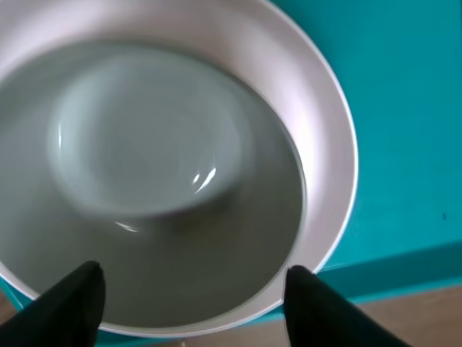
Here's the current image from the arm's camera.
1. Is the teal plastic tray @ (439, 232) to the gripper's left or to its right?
right
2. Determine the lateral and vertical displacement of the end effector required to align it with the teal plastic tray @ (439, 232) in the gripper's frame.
130 millimetres right, 42 millimetres down
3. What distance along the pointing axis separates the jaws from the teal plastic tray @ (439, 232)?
74 millimetres
